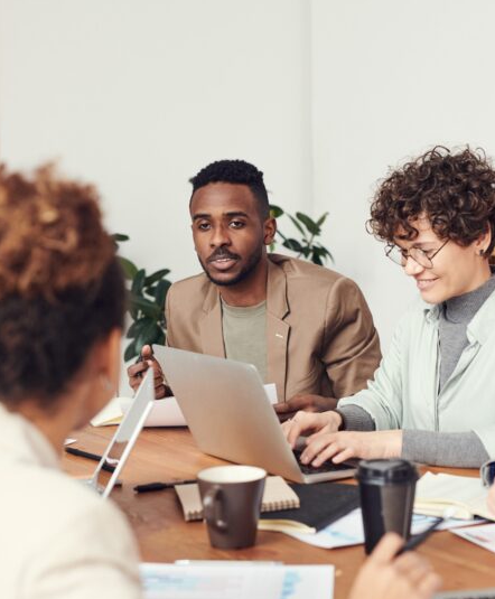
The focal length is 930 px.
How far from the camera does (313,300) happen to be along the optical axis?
267 centimetres

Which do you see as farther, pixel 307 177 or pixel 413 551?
pixel 307 177

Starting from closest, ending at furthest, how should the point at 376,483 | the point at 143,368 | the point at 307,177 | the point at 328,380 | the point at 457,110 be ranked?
the point at 376,483, the point at 143,368, the point at 328,380, the point at 457,110, the point at 307,177

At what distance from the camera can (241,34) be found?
4.65 m

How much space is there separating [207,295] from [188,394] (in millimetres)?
964

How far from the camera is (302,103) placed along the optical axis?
4.84 meters

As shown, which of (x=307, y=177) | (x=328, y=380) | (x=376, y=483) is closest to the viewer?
(x=376, y=483)

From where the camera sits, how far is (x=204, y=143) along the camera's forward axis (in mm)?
4549

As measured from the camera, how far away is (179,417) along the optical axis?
7.11ft

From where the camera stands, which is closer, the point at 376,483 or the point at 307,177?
the point at 376,483

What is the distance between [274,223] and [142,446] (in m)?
1.08

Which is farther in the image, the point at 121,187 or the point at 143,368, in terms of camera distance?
the point at 121,187

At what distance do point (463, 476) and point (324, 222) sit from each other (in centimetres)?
320

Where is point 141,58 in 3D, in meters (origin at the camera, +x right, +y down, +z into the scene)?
(-0.50, -1.13, 4.38)

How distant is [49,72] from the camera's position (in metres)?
4.15

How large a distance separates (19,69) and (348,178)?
1.64 m

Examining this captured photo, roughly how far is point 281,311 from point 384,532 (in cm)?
147

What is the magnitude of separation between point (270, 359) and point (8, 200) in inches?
73.4

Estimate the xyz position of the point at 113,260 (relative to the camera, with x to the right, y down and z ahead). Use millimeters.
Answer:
(-128, -38, 894)

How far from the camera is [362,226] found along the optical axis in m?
4.50

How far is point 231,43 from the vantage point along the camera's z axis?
15.2ft

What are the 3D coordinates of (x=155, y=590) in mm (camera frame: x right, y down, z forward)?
(-115, 362, 1151)

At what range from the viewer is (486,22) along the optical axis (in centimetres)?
374
